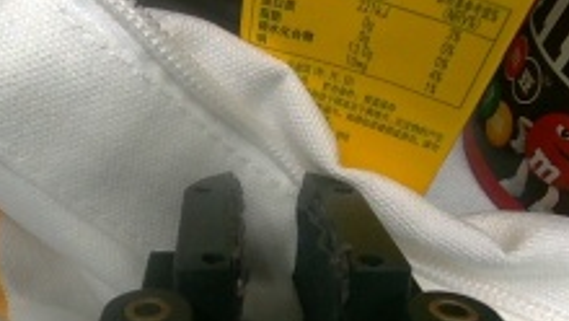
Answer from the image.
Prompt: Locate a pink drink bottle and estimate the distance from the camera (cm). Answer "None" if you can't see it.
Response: None

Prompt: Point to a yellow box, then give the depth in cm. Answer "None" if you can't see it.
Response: (402, 6), 9 cm

